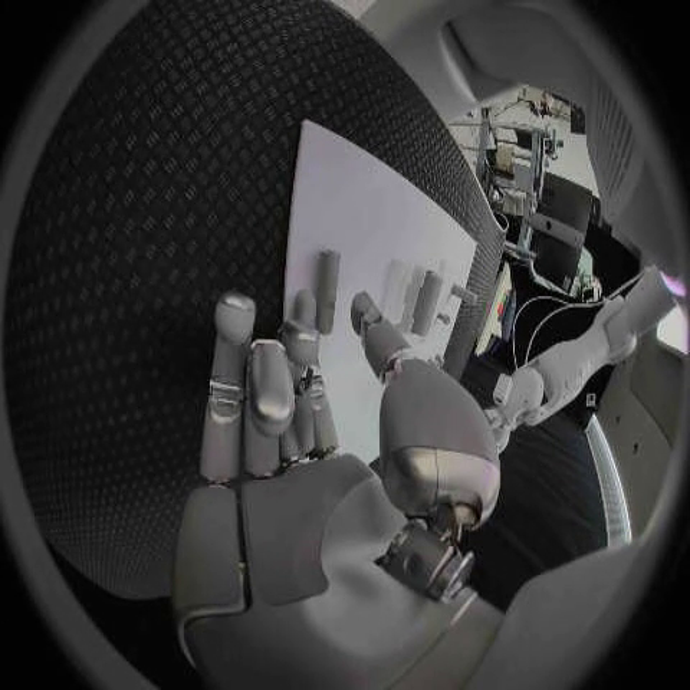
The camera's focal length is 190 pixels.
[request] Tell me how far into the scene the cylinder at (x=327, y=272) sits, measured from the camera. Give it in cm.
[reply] 12.6 cm
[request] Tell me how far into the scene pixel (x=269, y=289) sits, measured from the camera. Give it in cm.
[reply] 12.4 cm
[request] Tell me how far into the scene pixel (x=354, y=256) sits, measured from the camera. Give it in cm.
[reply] 15.3 cm
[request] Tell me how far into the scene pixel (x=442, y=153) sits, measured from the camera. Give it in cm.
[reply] 16.9 cm
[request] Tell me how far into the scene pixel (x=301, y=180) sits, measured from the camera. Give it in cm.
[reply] 10.4 cm
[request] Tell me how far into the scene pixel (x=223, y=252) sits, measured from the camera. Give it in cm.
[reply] 9.7 cm
